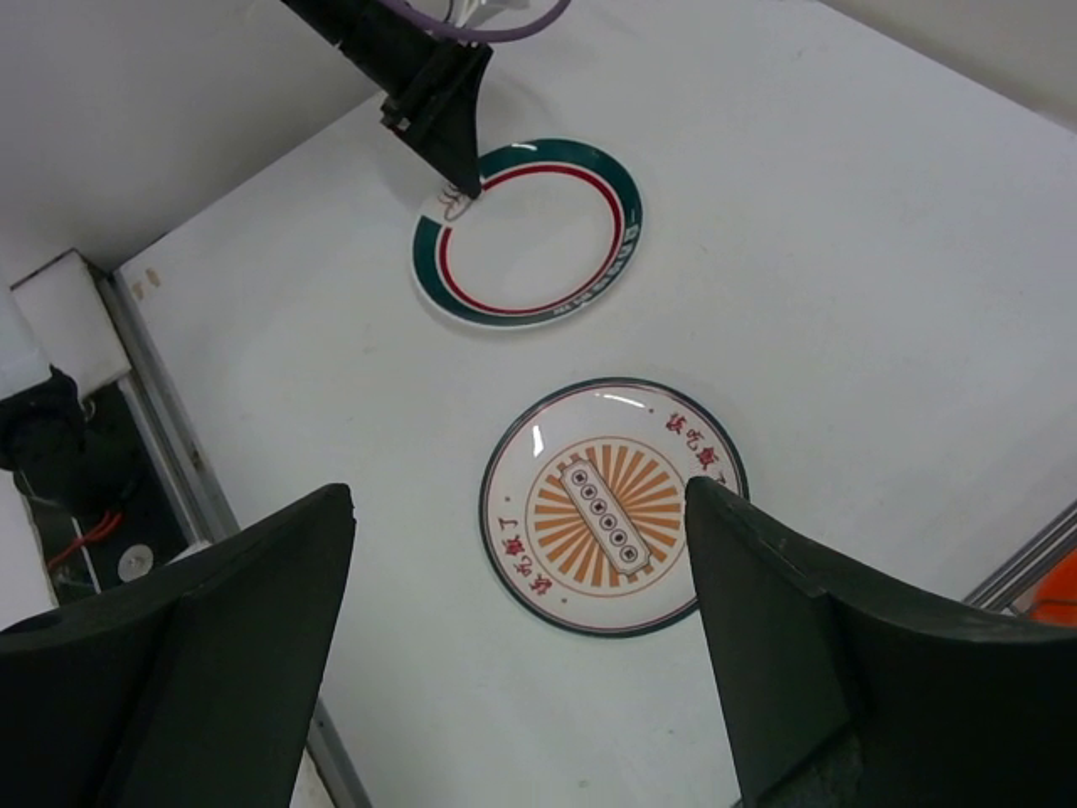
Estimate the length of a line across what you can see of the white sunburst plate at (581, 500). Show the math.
Physical size ≈ 18.0 cm
Edges: (550, 622), (661, 386)
Apparent size = √((661 − 550)² + (622 − 386)²) = 261 px
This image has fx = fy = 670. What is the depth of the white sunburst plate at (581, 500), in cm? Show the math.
Depth = focal length × physical size / apparent size = 670 × 18.0 / 261 = 46.2 cm
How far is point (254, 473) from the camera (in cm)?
52.8
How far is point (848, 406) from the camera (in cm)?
44.9
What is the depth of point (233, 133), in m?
0.70
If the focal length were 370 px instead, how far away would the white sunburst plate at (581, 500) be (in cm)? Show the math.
Depth = focal length × physical size / apparent size = 370 × 18.0 / 261 = 25.5 cm
